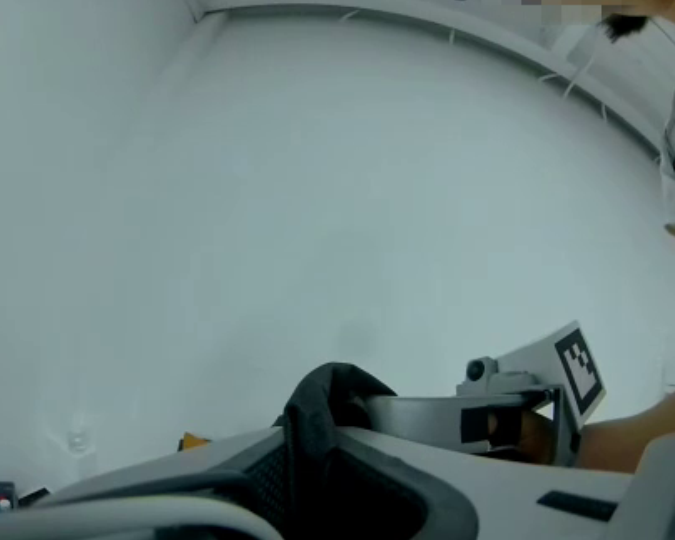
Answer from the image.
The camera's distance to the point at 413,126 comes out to 95.8 centimeters.
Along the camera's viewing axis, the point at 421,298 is 77.7 centimeters out.
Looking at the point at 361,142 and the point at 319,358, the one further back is the point at 361,142.
